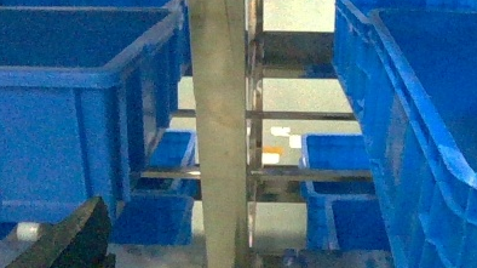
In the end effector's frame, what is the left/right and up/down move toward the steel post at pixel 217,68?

1.7 inches to the left; 3.6 inches down.

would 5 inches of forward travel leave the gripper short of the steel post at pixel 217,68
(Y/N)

Y.

